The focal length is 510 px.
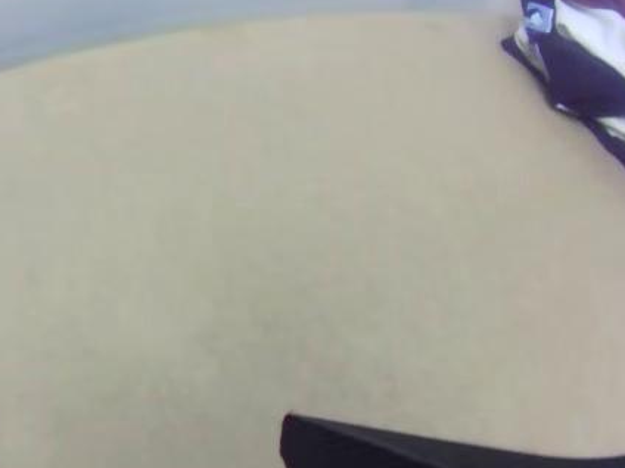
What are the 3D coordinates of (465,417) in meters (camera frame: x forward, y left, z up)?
(0.310, -0.107, -0.112)

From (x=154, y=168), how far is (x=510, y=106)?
43.5 cm

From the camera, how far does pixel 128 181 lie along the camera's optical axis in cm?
34.3

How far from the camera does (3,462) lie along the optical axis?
20.7cm

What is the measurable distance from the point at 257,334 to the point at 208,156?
0.490 feet

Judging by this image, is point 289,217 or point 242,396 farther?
point 289,217

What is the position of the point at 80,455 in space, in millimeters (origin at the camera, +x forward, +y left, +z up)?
(224, 115, -116)

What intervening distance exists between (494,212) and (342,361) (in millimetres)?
220

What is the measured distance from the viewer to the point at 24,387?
23.5 cm

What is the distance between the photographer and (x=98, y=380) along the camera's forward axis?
0.25 m

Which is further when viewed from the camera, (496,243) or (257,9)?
(257,9)

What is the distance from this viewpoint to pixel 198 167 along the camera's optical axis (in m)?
0.37

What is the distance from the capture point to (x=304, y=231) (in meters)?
0.36

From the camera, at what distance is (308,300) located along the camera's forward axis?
0.33 meters

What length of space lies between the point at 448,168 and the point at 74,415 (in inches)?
14.49

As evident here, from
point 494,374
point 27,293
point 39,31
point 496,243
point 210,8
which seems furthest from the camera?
point 210,8

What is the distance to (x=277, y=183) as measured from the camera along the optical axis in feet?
1.25

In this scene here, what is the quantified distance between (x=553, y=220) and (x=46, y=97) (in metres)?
0.48

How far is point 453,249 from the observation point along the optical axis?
39.4 centimetres

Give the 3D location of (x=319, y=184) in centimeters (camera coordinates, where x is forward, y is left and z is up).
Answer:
(39.2, -0.6, 3.7)

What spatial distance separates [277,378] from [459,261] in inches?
7.13

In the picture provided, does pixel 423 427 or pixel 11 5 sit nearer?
pixel 423 427

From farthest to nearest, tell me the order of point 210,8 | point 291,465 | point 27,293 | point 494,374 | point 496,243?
point 210,8, point 496,243, point 494,374, point 27,293, point 291,465
